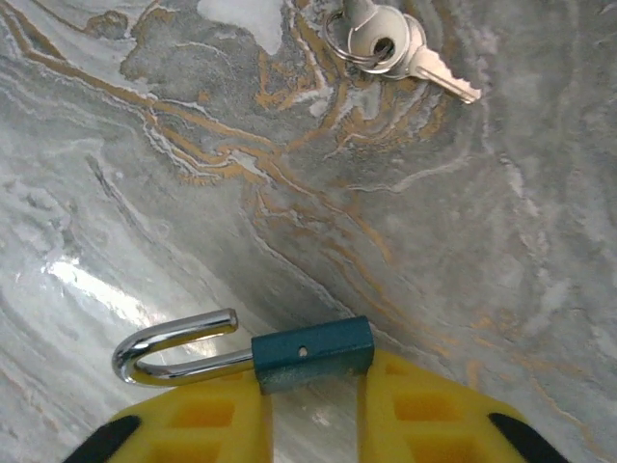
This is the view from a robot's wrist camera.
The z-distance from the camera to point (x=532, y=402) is 9.9 cm.
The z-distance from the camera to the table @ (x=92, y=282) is 9.7 cm.
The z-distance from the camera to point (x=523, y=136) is 9.1 cm.
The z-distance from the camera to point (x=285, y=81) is 9.0 cm.
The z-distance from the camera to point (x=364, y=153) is 9.2 cm.
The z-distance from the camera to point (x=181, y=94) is 9.1 cm.
